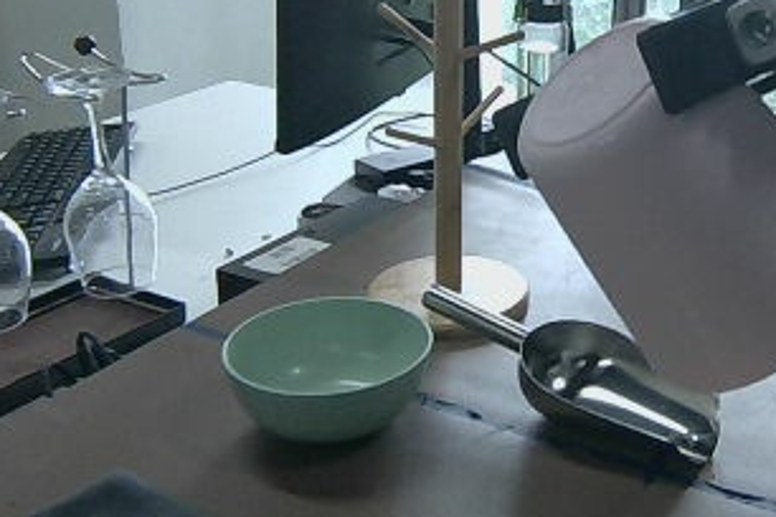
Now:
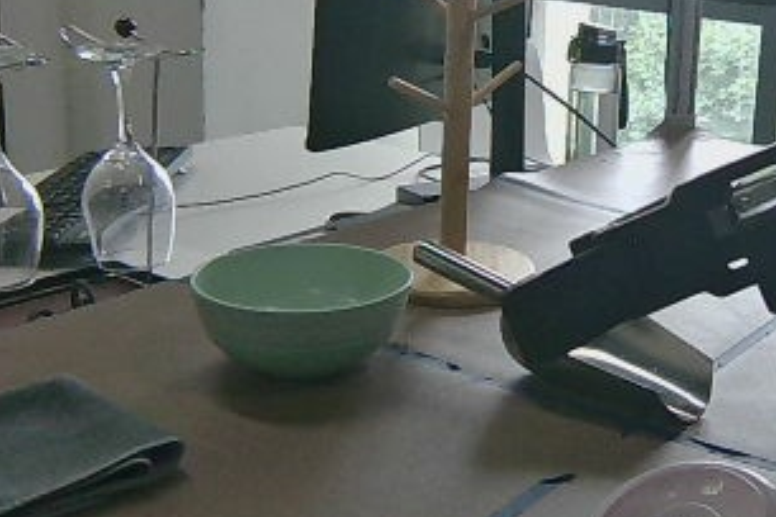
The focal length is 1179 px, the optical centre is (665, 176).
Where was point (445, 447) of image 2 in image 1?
[487, 515]
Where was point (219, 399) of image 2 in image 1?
[263, 475]
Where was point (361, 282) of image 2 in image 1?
[377, 337]
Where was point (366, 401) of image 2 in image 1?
[402, 465]
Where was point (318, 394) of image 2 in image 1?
[355, 460]
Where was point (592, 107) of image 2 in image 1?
[542, 69]
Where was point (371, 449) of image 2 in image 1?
out of view
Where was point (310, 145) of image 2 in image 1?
[280, 149]
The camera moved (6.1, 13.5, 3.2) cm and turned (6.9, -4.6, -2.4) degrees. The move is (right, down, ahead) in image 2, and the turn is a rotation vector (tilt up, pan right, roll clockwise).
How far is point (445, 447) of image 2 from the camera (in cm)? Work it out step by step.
In image 1: (487, 515)
Lens distortion: small
With the camera's turn undone = (487, 515) rotated by (-6.9, 4.6, 2.4) degrees = (560, 665)
Parallax in y = 665 − 447 = 218 px
Pixels from centre = 665 − 176 = 489 px
Depth = (focal length × move down − pixels from centre × move ahead) ÷ parallax = (1179 × 13.5 − 489 × 3.2) ÷ 218 = (15916.5 − 1564.8) ÷ 218 = 14351.7 ÷ 218 = 65.8 cm
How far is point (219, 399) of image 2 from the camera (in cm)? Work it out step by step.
In image 1: (263, 475)
Lens distortion: small
With the camera's turn undone = (263, 475) rotated by (-6.9, 4.6, 2.4) degrees = (338, 606)
Parallax in y = 606 − 399 = 207 px
Pixels from centre = 606 − 176 = 430 px
Depth = (focal length × move down − pixels from centre × move ahead) ÷ parallax = (1179 × 13.5 − 430 × 3.2) ÷ 207 = (15916.5 − 1376) ÷ 207 = 14540.5 ÷ 207 = 70.2 cm
